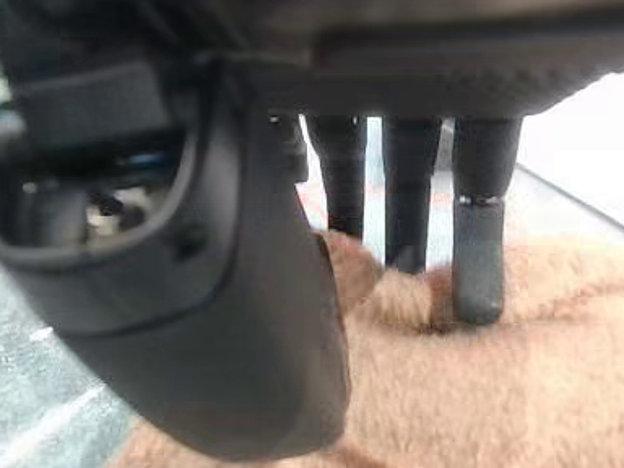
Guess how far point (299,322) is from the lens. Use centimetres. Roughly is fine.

Approximately 7 centimetres.

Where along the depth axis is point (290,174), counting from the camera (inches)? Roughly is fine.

Roughly 3 inches.

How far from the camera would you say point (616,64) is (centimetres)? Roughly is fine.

5 centimetres or so.

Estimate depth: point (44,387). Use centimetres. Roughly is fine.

About 19 centimetres from the camera.

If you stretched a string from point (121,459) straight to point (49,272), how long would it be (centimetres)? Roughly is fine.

Estimated: 9 centimetres.

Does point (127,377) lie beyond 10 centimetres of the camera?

No.

